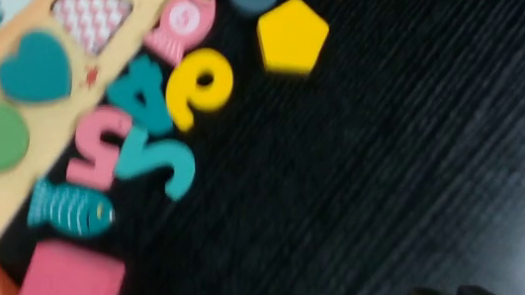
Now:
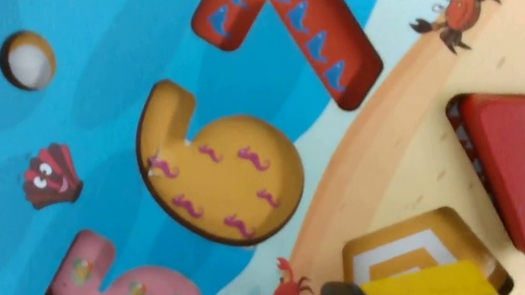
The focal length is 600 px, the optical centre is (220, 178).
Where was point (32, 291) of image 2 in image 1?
out of view
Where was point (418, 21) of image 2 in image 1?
out of view
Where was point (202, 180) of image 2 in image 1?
out of view
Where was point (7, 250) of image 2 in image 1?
out of view
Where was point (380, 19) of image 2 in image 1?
out of view
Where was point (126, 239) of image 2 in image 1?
out of view
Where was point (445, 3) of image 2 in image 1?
out of view
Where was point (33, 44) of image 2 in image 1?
out of view
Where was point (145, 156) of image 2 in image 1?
out of view
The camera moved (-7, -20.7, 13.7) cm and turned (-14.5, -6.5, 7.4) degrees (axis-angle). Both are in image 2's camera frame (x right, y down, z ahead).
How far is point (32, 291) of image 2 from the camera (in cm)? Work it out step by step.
In image 1: out of view, so can't triangulate
Estimated depth ≈ 14.3 cm
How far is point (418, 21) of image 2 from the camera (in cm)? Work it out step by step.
In image 1: out of view, so can't triangulate
Estimated depth ≈ 11.9 cm
